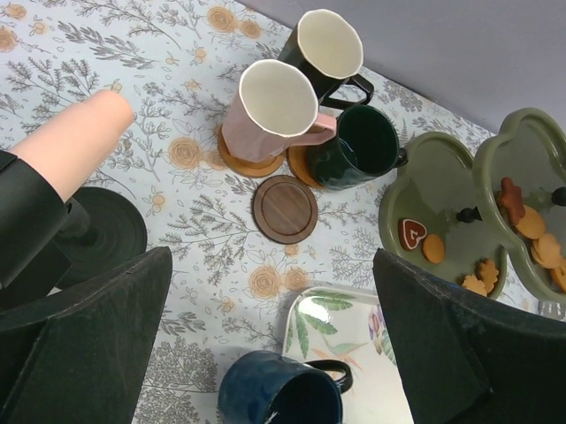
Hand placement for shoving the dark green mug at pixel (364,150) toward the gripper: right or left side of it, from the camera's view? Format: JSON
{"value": "right"}
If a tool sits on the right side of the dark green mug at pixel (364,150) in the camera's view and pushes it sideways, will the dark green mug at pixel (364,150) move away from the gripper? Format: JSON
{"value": "no"}
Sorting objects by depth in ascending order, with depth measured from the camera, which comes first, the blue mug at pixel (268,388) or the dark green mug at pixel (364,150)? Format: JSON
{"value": "the blue mug"}
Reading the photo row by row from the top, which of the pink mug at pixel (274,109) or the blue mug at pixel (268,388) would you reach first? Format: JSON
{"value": "the pink mug"}
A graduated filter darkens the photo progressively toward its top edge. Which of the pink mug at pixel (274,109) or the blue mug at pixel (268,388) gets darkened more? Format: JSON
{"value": "the pink mug"}
